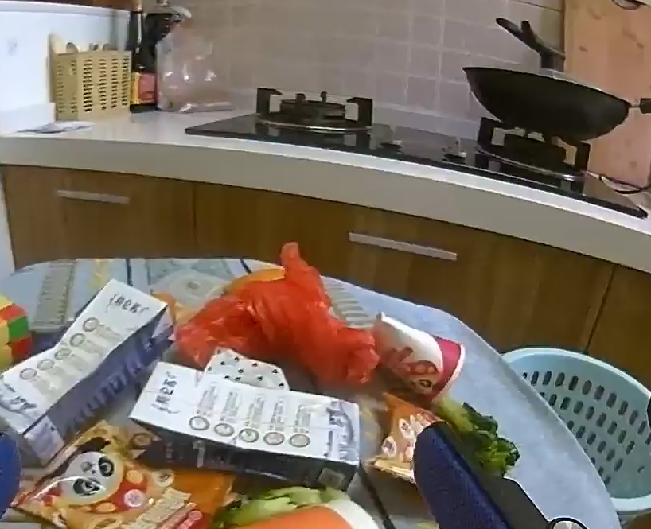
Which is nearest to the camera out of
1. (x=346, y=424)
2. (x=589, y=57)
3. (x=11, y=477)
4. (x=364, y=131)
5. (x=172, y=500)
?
(x=11, y=477)

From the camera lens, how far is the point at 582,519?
0.273m

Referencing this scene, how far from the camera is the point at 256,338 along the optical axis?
35.1cm

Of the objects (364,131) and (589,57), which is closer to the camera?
(364,131)

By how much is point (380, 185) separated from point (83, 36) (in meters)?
0.735

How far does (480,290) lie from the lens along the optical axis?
63.5cm

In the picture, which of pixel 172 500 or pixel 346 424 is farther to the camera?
pixel 346 424

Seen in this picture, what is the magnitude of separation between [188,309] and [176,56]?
2.746ft

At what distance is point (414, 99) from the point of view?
110.6 centimetres

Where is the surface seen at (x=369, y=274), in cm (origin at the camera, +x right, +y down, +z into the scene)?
(6.0, 1.2, 66.2)

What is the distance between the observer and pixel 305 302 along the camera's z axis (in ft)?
1.114

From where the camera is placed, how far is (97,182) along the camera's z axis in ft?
2.268

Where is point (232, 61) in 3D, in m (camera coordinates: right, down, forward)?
(-0.215, -0.518, 1.153)

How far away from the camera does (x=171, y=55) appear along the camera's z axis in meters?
1.028

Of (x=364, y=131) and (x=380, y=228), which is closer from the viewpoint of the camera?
(x=380, y=228)

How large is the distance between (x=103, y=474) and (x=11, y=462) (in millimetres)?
179

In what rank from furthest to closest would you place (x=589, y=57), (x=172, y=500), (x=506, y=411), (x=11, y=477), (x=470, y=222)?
(x=589, y=57)
(x=470, y=222)
(x=506, y=411)
(x=172, y=500)
(x=11, y=477)

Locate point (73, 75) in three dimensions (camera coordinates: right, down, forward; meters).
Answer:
(-0.457, -0.372, 0.789)

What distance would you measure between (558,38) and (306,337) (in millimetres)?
1040

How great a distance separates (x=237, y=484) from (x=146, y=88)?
3.172ft

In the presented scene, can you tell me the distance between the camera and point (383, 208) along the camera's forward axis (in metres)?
0.613

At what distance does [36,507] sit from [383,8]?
115.2 centimetres

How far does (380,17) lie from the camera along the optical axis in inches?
41.28
